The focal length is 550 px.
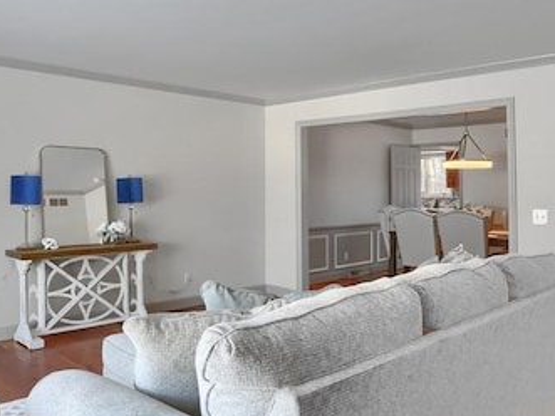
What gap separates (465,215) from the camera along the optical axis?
5.38 m

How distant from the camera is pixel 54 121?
497 cm

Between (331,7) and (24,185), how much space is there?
2.89 metres

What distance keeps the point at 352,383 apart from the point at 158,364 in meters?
0.56

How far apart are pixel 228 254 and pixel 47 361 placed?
2.52m

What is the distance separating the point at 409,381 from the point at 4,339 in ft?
13.6

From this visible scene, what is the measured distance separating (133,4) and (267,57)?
4.87 feet

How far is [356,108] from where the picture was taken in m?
5.79

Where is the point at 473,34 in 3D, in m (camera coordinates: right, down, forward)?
(1.37, -1.21, 3.75)

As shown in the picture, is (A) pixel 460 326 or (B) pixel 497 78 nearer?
(A) pixel 460 326

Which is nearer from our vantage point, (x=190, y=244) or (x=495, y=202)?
(x=190, y=244)

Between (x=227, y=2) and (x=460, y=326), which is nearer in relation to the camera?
(x=460, y=326)

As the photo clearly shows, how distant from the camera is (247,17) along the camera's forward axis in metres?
3.45

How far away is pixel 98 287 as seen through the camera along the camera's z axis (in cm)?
529

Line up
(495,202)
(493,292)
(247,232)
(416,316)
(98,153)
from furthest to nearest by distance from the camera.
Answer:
(495,202) → (247,232) → (98,153) → (493,292) → (416,316)

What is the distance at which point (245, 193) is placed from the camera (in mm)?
6532

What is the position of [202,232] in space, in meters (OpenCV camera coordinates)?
(-0.82, 0.26, 6.14)

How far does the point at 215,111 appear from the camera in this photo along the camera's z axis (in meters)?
6.18

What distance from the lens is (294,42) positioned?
4.03 m

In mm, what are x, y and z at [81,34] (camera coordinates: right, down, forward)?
(-1369, -1220, 3877)

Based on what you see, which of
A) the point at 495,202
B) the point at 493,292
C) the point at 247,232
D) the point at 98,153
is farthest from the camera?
the point at 495,202

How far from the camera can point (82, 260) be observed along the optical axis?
5.09 metres

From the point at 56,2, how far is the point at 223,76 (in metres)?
2.17
